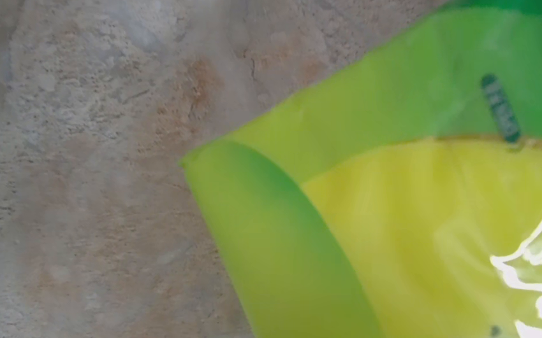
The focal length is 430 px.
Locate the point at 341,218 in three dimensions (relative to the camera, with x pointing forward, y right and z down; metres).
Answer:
(0.084, 0.014, 0.010)

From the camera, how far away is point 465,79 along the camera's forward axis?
0.079 m

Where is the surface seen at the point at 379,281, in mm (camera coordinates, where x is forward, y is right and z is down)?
(83, 22, 22)

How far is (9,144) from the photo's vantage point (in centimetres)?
13.3

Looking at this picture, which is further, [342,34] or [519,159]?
[342,34]

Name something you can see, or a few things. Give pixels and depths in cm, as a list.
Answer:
- pack [460,276]: 8.0 cm

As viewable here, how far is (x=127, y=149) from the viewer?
0.431 feet

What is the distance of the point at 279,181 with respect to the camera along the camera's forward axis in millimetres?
86

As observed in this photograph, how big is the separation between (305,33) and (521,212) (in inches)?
3.06

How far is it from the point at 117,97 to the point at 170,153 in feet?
0.068

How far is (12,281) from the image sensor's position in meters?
0.131

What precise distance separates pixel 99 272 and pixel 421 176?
0.325 ft

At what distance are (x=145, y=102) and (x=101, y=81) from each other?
14 mm

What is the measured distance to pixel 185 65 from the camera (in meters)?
0.131

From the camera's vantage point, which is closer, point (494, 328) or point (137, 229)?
point (494, 328)

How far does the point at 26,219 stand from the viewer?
0.132 m

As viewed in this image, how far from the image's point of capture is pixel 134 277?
0.427 ft
